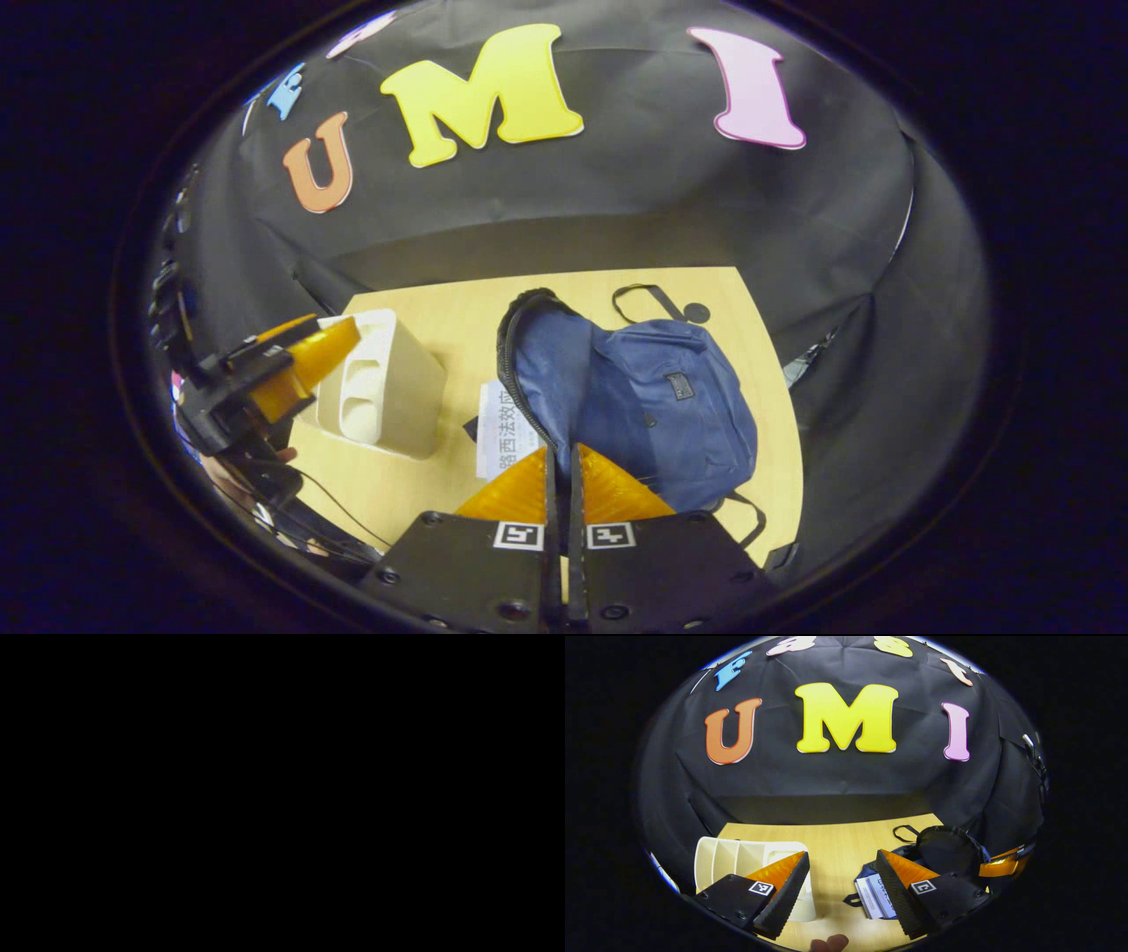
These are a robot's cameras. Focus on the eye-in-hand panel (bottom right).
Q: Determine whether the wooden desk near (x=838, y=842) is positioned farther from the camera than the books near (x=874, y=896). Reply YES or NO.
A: YES.
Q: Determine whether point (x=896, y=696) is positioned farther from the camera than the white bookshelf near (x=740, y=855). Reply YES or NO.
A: YES.
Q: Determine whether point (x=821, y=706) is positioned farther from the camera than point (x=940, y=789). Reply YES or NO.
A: NO.
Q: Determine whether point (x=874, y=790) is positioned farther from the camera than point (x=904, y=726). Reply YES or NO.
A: YES.
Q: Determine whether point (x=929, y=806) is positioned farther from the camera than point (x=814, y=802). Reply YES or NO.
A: YES.
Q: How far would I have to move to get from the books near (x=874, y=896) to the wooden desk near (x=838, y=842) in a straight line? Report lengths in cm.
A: 28.1
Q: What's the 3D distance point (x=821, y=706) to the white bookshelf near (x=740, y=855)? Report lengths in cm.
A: 51.1
